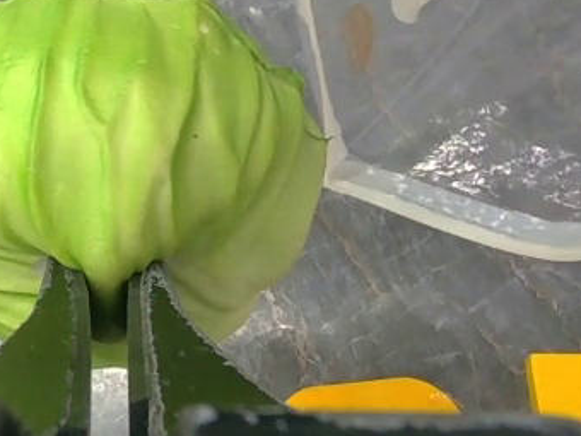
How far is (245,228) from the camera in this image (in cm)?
14.4

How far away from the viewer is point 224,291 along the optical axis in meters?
0.149

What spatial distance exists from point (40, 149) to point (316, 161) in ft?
0.195

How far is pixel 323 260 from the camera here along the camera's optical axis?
0.318 m

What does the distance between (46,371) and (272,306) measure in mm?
229

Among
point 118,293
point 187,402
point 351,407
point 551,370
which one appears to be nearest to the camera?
point 187,402

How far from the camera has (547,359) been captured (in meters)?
0.286

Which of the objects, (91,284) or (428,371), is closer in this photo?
(91,284)

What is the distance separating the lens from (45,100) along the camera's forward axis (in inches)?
4.73

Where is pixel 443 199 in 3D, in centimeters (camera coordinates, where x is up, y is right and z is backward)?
(0.8, 5.8, -31.3)

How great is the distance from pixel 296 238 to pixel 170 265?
1.21 inches

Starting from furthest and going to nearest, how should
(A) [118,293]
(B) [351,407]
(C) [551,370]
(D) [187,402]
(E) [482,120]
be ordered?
(E) [482,120]
(C) [551,370]
(B) [351,407]
(A) [118,293]
(D) [187,402]

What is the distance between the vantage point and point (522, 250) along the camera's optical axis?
0.297 metres

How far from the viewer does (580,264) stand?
1.025 feet

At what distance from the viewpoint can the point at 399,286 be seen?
0.312m

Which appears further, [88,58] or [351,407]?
[351,407]

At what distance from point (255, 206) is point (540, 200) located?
196 millimetres

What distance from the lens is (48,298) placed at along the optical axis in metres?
0.106

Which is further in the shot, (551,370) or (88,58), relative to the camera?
(551,370)

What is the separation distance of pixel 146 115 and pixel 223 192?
0.068 ft

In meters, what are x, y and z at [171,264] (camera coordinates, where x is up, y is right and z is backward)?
(-0.008, -0.022, -0.135)

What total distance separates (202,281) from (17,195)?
4.0cm

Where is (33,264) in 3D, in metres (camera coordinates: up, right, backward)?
(-0.009, -0.047, -0.132)
